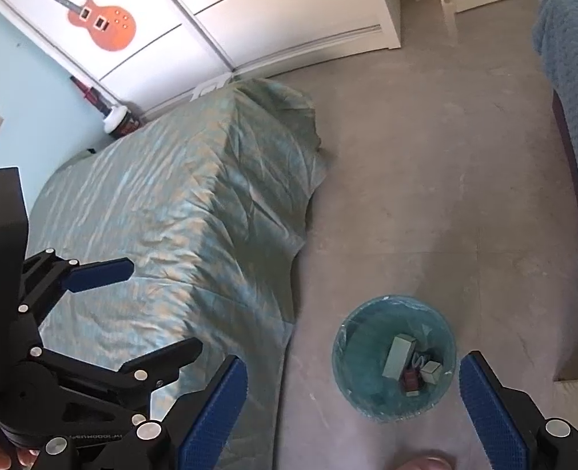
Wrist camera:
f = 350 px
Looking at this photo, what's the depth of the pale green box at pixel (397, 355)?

Estimated at 780 millimetres.

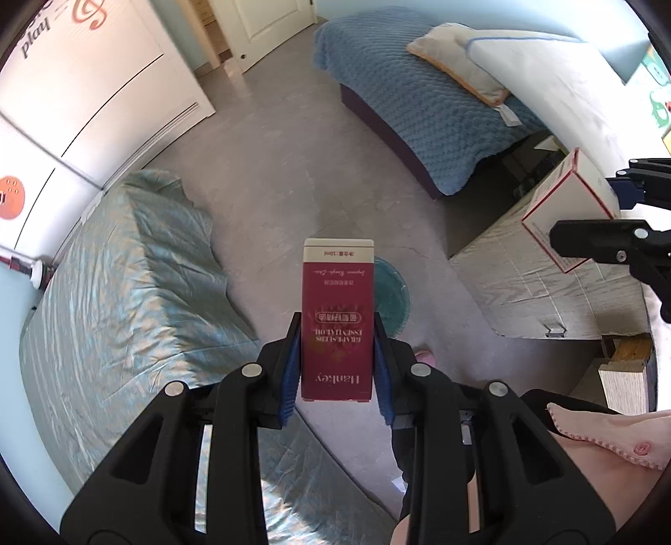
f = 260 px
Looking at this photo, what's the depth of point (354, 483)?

Estimated at 681 millimetres.

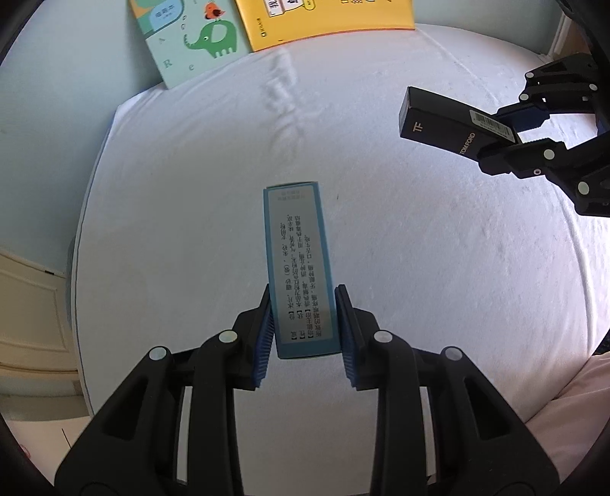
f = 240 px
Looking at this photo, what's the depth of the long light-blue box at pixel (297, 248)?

Estimated at 116 millimetres.

